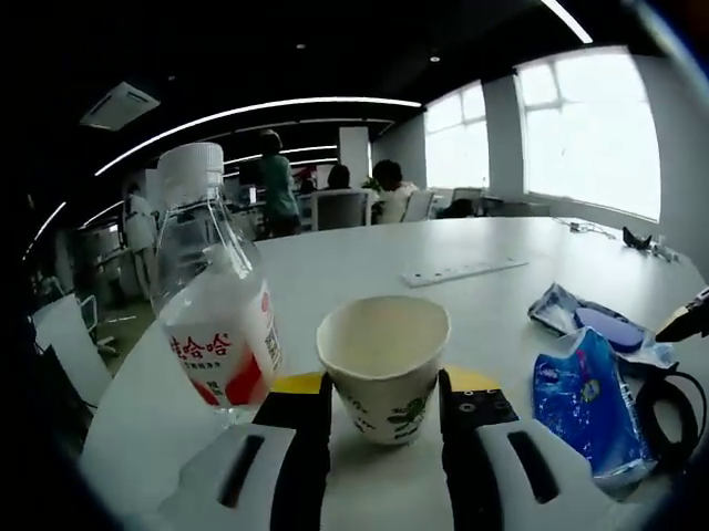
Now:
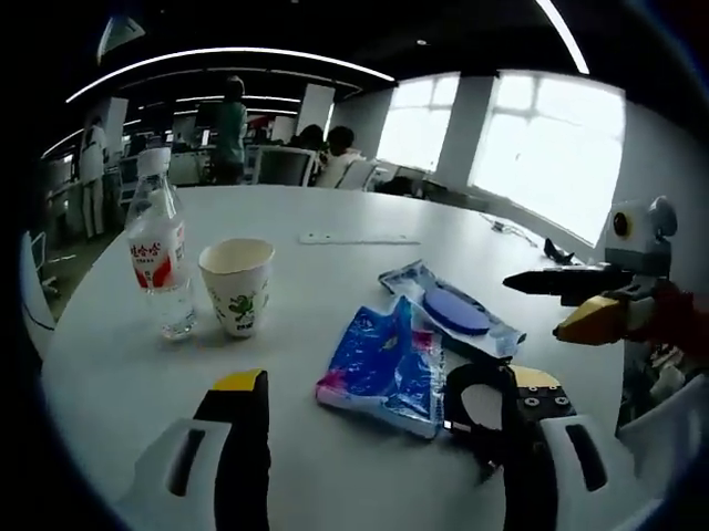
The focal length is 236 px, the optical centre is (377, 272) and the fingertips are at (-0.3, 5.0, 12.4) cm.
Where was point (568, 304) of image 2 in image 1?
out of view
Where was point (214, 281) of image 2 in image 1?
[360, 390]
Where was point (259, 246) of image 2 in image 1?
[412, 309]
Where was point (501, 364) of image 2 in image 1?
[668, 374]
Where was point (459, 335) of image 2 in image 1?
[627, 356]
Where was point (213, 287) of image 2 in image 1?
[353, 395]
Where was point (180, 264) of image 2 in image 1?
[276, 362]
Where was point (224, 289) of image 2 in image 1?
[381, 399]
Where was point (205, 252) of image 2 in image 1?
[324, 330]
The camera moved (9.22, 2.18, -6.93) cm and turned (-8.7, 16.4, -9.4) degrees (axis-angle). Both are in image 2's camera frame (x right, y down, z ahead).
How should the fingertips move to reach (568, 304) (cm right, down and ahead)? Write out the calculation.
Match in image 1: out of view, so can't triangulate
Depth ≈ 18.7 cm
Right of the camera ≈ 20.4 cm
Down from the camera ≈ 3.4 cm
From the fingertips = (right, down, depth) - fingertips = (20.4, 3.4, 18.7) - (-0.3, 5.0, 12.4) = (20.7, -1.6, 6.3) cm
Between the fingers? no
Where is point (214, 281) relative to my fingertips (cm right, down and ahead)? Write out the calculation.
Match in image 1: (360, 390)
Lens distortion: too large to triangulate
Depth ≈ 15.4 cm
Right of the camera ≈ -13.0 cm
Down from the camera ≈ 0.7 cm
From the fingertips = (right, down, depth) - fingertips = (-13.0, 0.7, 15.4) - (-0.3, 5.0, 12.4) = (-12.7, -4.3, 3.0) cm
Between the fingers? no
